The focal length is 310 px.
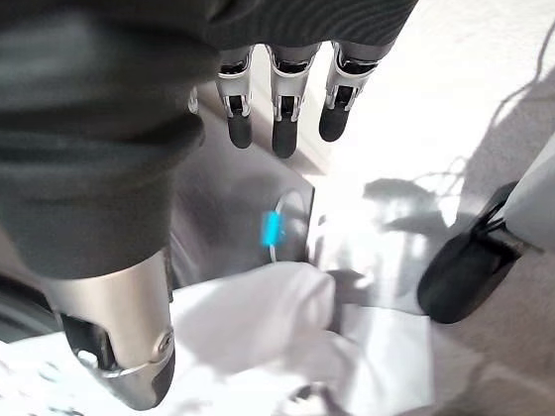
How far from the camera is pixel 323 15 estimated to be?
3.12 inches

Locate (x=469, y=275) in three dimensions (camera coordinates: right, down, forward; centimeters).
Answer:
(25.7, 9.3, 44.6)

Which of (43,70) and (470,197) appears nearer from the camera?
(43,70)

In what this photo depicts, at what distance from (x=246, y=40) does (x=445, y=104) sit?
0.525 meters

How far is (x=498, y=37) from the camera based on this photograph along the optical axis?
0.508 m

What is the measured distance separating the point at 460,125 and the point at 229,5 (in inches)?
20.99

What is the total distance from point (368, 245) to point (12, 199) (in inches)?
19.95

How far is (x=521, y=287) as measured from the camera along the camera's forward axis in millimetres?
445

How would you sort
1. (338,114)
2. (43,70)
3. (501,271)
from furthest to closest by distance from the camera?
(501,271), (338,114), (43,70)

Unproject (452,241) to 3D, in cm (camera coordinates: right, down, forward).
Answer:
(24.9, 4.9, 47.5)

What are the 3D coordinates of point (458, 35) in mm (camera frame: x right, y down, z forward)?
(276, -265, 526)

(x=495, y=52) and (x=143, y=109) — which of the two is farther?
(x=495, y=52)

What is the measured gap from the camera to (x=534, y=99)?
18.97 inches

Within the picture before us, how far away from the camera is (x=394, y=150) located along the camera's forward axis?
53.7 centimetres

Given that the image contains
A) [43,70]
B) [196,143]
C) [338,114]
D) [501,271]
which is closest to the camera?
[43,70]

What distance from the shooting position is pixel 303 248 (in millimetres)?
521

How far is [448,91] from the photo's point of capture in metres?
0.522

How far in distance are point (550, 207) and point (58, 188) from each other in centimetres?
32.3

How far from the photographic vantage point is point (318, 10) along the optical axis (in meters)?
0.078

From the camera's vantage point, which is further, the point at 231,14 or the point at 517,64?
the point at 517,64

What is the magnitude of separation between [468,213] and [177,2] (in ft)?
1.738

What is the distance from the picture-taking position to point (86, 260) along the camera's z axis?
58 mm
